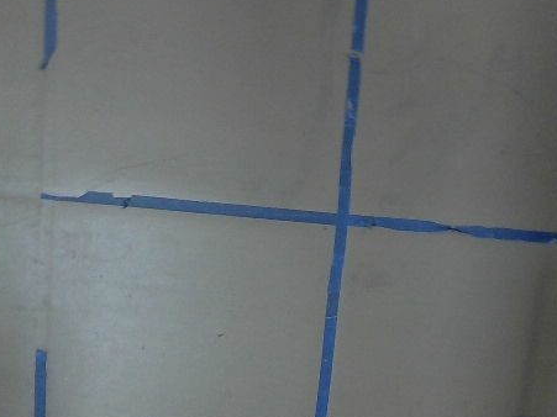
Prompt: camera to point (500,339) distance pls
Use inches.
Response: around 19.1 inches

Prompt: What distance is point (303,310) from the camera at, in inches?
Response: around 19.2 inches

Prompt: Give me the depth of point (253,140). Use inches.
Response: around 18.6 inches

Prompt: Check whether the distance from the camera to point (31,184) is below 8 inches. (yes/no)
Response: no

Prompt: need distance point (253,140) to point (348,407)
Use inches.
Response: around 9.7 inches

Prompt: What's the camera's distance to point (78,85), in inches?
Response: around 18.5 inches

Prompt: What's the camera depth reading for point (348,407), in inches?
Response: around 19.6 inches

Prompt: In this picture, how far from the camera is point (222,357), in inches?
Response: around 19.5 inches

